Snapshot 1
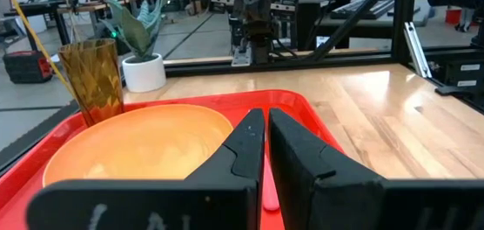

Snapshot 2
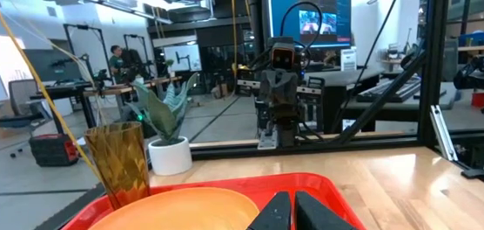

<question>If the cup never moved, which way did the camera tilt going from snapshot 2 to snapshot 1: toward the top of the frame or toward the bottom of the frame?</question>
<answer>toward the bottom of the frame</answer>
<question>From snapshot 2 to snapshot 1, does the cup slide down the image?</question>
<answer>no</answer>
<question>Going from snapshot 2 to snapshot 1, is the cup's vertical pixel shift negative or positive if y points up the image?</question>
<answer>positive</answer>
